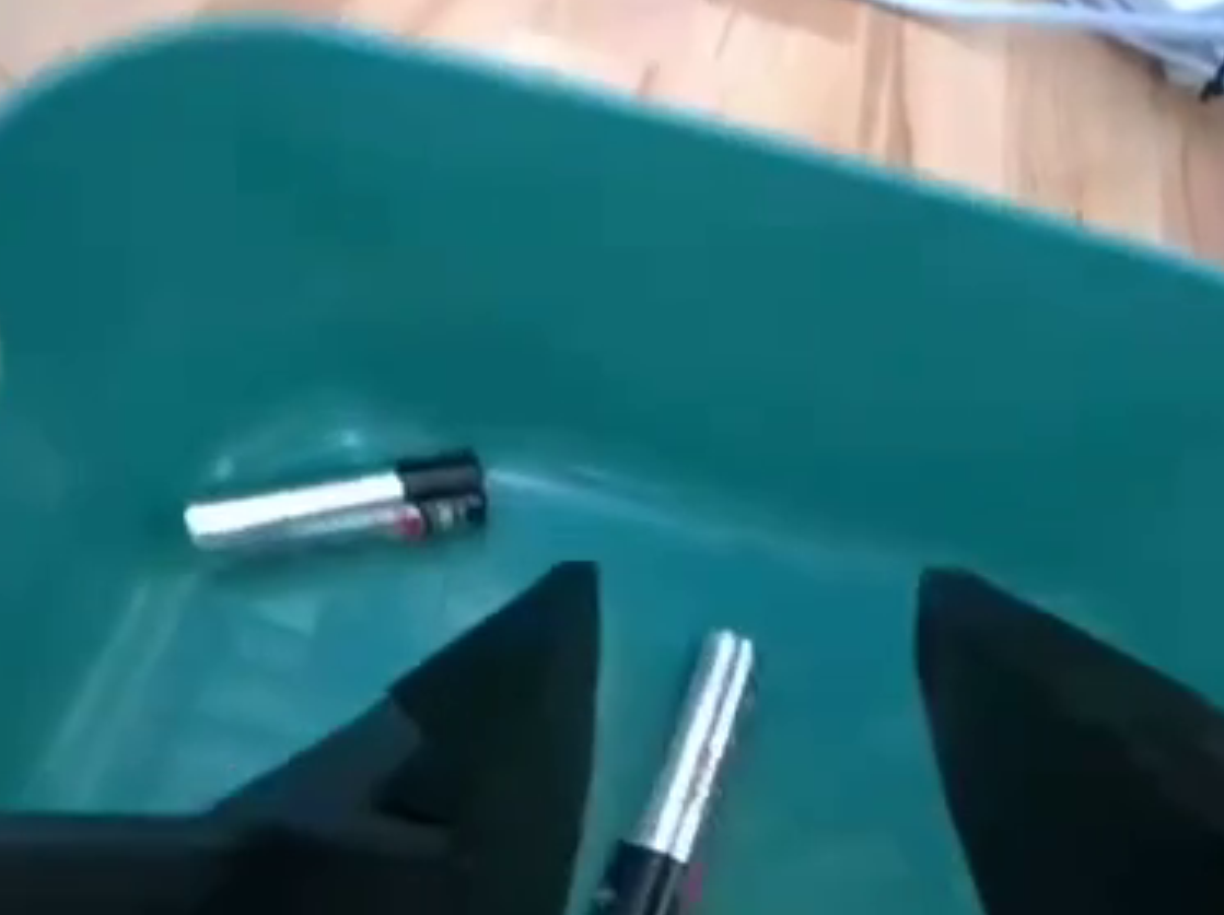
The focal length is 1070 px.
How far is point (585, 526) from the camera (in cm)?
18.7
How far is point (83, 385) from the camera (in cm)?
15.1
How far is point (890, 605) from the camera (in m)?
0.19
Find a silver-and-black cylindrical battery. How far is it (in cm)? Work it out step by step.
Position in the image: (418, 500)
Endpoints: (189, 531), (485, 489)
Size in the image = sqrt((485 - 189)^2 + (531 - 489)^2) = 299 px
Physical size ≈ 4.7 cm
Distance = focal length * physical size / size in the image = 1070 * 4.7 / 299 = 16.8 cm
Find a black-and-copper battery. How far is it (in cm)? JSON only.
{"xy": [638, 910], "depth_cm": 15.0}
